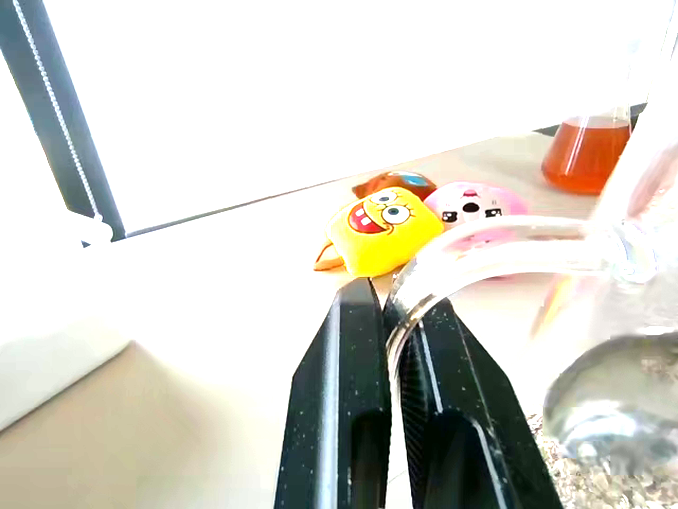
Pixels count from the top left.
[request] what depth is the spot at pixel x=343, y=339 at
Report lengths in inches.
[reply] Around 2.7 in.
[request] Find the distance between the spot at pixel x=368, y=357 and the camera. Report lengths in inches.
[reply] Around 2.6 in.
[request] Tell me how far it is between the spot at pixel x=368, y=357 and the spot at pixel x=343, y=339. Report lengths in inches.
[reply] Around 0.2 in.
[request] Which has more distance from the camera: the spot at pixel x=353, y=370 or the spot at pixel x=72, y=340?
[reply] The spot at pixel x=72, y=340.
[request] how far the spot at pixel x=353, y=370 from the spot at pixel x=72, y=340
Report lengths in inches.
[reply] Around 10.3 in.
